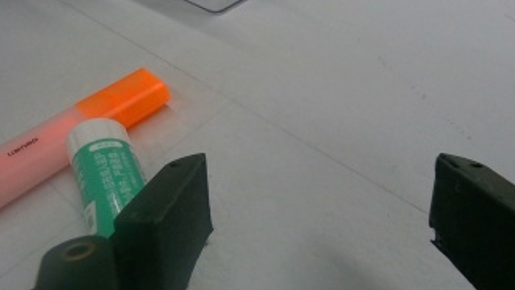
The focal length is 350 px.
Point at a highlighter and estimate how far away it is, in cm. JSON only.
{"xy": [55, 137], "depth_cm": 15.3}
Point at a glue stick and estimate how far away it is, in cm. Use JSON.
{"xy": [104, 176], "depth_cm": 12.9}
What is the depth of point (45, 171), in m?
0.150
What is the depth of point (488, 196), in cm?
7.3
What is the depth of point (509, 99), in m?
0.199
